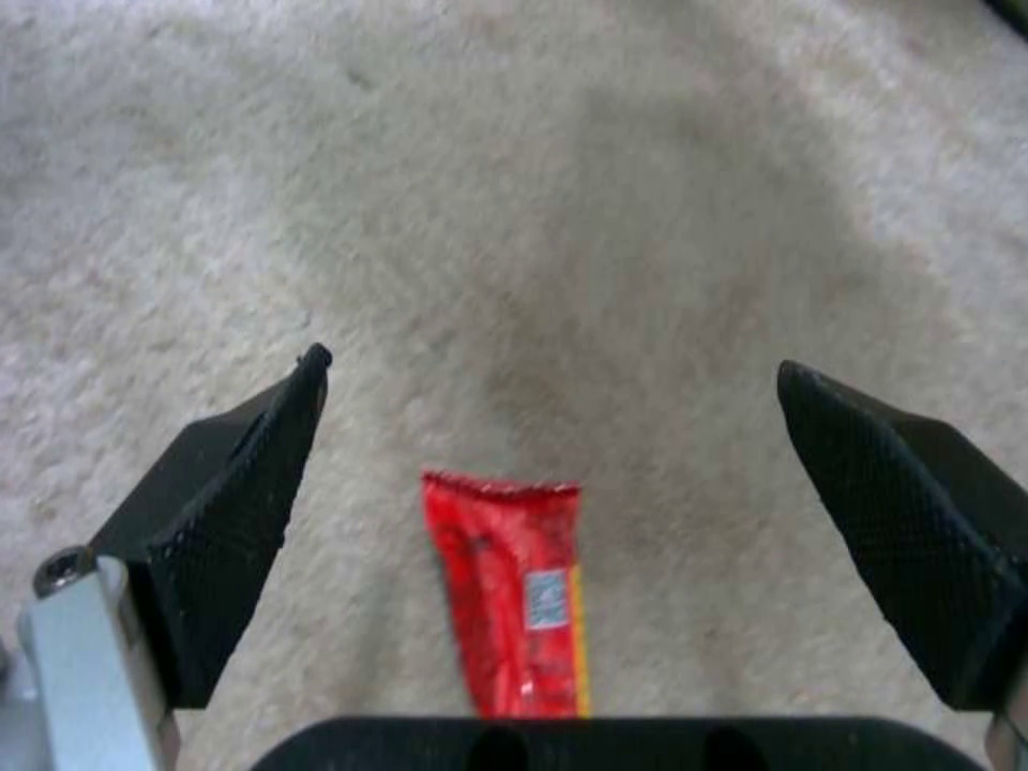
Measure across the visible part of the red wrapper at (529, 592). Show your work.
Real span ≈ 4.2 cm
Edges: (450, 596), (579, 591)
Apparent span = √((579 − 450)² + (596 − 591)²) = 129 px
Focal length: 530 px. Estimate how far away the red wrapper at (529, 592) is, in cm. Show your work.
Depth = focal length × real span / apparent span = 530 × 4.2 / 129 = 17.3 cm
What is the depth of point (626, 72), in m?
0.308
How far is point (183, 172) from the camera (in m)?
0.216
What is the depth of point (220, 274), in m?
0.201
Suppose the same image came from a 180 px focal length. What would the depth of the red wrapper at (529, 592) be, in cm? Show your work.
Depth = focal length × real span / apparent span = 180 × 4.2 / 129 = 5.9 cm
